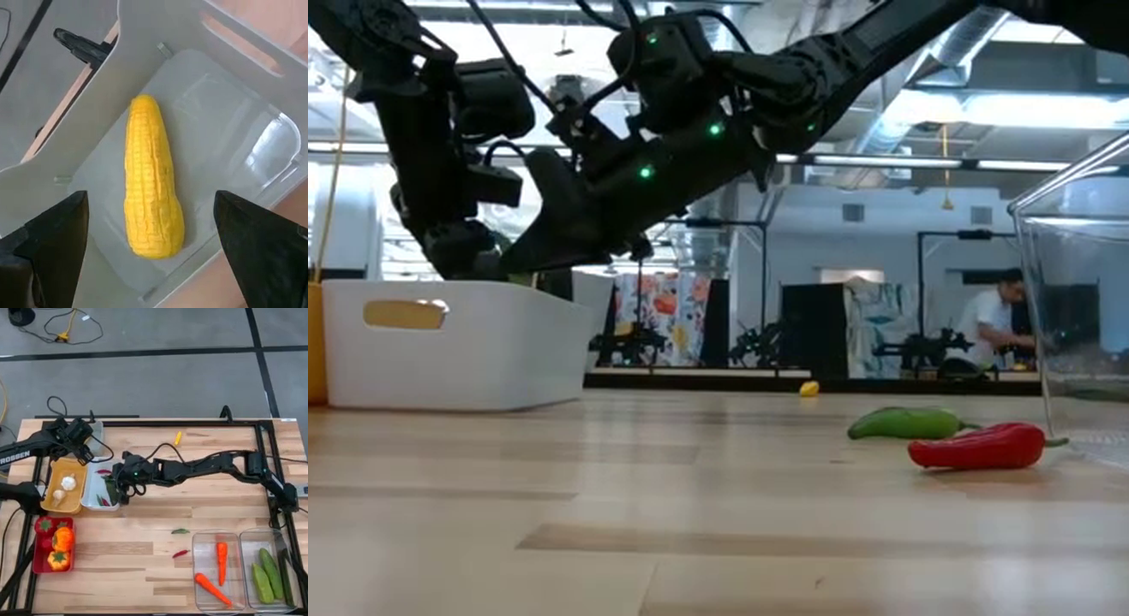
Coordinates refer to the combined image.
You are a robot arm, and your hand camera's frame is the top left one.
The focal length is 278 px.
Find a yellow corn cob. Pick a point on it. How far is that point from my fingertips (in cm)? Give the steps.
Where the fingertips would meet: pixel (151, 205), depth ≈ 11.0 cm
Yellow corn cob: pixel (150, 175), depth ≈ 19.6 cm
Ahead = object depth − fingertip depth = 19.6 − 11.0 = 8.6 cm
Right of the fingertips ≈ 0.8 cm
Down from the fingertips ≈ -0.6 cm
Distance = √(ahead² + right² + down²) = √(8.6² + 0.8² + (-0.6)²) = 8.7 cm
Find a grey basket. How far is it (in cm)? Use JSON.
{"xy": [252, 94], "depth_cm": 19.8}
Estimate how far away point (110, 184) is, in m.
0.251
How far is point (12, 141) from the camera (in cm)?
161.2
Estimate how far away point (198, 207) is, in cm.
21.2
